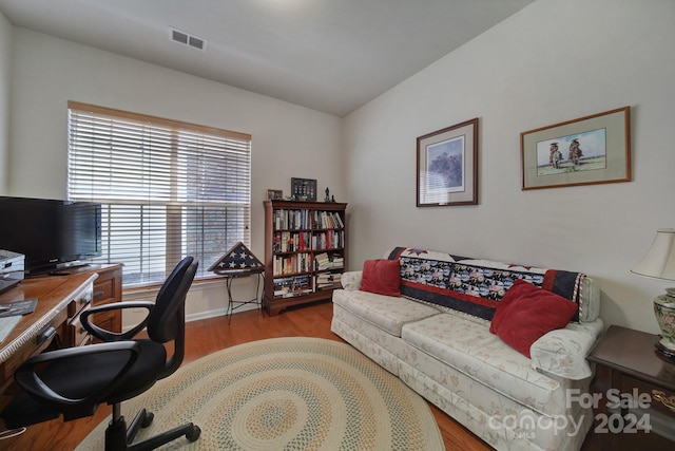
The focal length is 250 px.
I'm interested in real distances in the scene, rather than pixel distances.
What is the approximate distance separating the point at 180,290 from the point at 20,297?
888 mm

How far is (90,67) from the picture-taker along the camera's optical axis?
2371 millimetres

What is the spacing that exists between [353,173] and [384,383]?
9.01ft

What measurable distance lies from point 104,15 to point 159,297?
2408 millimetres

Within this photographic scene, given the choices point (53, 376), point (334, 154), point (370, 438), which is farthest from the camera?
point (334, 154)

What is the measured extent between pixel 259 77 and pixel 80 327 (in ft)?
9.16

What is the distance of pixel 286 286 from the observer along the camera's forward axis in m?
3.21

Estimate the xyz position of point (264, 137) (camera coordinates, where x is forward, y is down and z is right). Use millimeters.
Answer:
(3297, -1173, -982)

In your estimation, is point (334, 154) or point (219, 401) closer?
point (219, 401)

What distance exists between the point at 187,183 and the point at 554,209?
11.5 ft

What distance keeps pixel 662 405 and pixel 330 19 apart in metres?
2.98

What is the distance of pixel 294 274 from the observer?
3.24 m

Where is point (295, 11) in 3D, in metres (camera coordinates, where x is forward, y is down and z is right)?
(1.94, -1.68, -0.33)

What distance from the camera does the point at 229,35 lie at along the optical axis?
7.23ft

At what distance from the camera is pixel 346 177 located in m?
3.89

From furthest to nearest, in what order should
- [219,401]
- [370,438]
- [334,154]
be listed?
1. [334,154]
2. [219,401]
3. [370,438]

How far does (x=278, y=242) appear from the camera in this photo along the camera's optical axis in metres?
3.15

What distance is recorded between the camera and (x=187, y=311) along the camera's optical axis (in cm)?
284

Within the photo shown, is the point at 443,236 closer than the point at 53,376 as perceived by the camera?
No

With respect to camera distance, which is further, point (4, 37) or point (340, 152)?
point (340, 152)

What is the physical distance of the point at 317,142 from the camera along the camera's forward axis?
376 cm

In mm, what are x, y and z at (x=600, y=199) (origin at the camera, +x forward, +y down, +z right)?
(1617, -173, 1730)

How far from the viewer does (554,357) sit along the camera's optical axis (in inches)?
46.2
